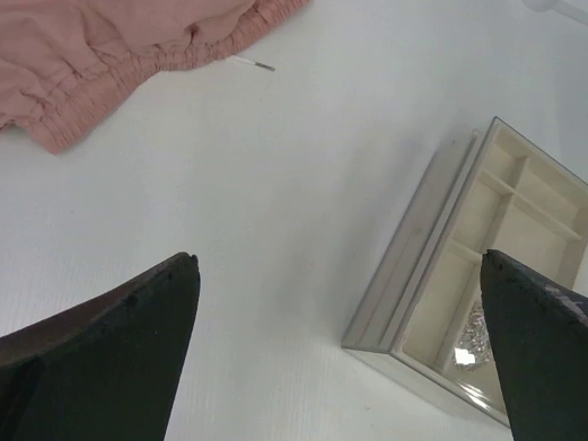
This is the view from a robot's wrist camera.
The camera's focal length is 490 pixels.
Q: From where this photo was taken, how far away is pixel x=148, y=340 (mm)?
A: 113 millimeters
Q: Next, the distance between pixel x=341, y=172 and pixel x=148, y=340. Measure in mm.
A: 381 millimeters
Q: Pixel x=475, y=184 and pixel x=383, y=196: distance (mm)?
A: 100 millimeters
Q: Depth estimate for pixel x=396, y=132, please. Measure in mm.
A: 505 millimeters
